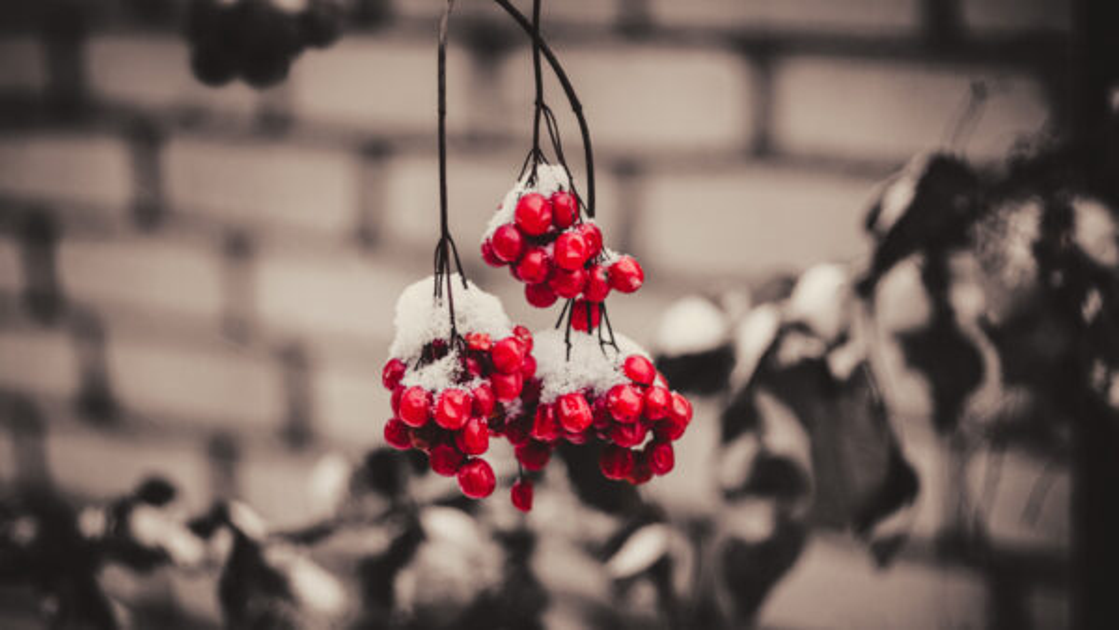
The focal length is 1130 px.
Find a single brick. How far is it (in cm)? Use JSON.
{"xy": [896, 109], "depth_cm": 99.7}
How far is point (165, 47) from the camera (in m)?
1.255
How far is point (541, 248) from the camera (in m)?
0.600
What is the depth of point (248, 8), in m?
0.730
